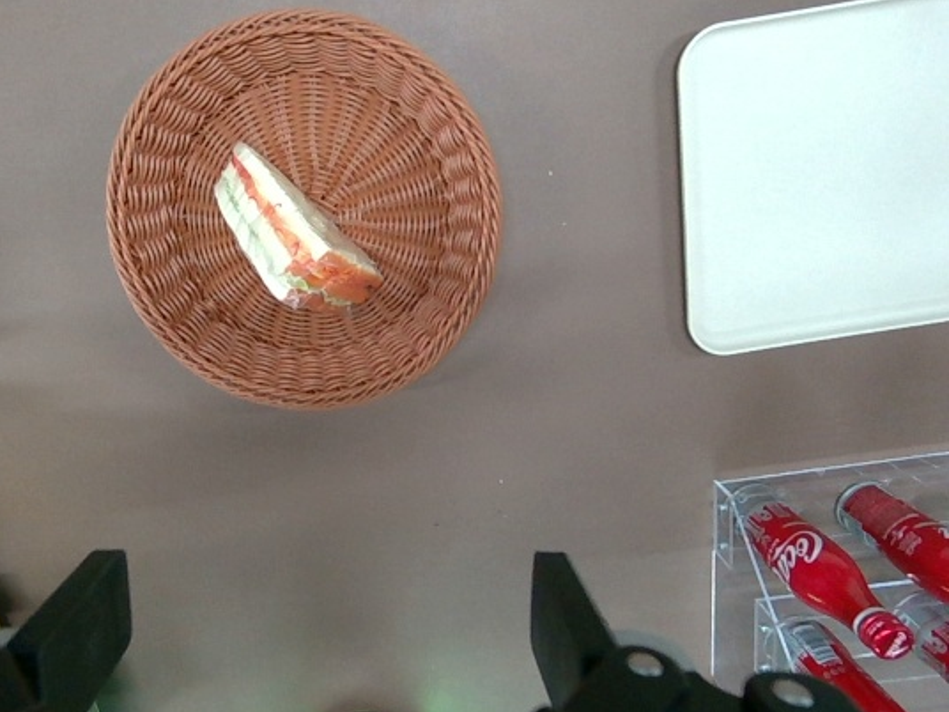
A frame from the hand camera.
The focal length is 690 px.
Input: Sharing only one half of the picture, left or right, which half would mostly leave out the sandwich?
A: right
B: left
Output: A
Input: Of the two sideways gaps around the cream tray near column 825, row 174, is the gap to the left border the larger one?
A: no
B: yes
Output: B
